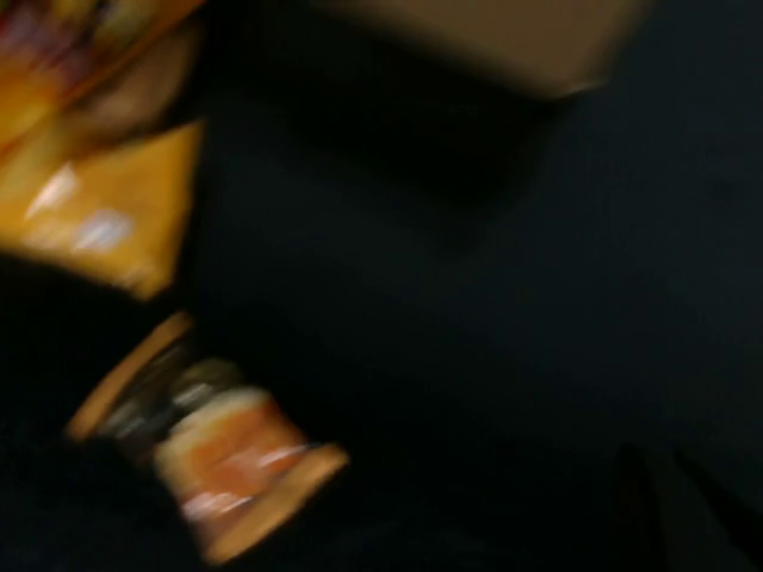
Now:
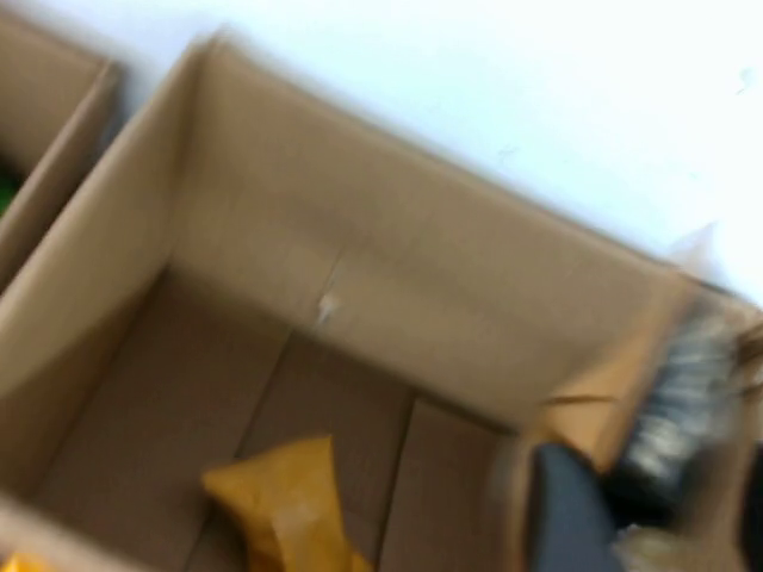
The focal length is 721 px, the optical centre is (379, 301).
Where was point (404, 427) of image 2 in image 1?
out of view
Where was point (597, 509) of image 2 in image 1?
on the gripper
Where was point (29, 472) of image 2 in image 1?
out of view
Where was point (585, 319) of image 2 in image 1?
out of view
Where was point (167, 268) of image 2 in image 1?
out of view
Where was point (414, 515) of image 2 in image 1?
out of view
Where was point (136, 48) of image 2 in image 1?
out of view
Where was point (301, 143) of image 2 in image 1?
out of view
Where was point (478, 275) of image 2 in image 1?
out of view
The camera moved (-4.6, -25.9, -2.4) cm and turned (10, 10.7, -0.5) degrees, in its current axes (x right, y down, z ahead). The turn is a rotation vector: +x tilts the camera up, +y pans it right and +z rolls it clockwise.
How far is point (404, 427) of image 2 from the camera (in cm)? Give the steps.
In image 1: out of view, so can't triangulate
Estimated depth ≈ 42.2 cm
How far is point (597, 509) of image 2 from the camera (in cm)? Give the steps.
In image 1: it moves with the camera, so can't triangulate
Estimated depth ≈ 9.2 cm
